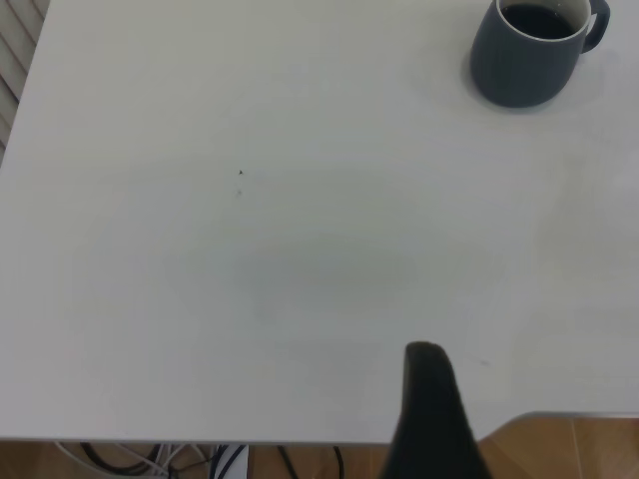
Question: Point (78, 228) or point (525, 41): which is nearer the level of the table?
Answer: Point (78, 228)

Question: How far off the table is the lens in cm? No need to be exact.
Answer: Around 47 centimetres

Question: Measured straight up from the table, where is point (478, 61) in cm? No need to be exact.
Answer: Around 2 centimetres

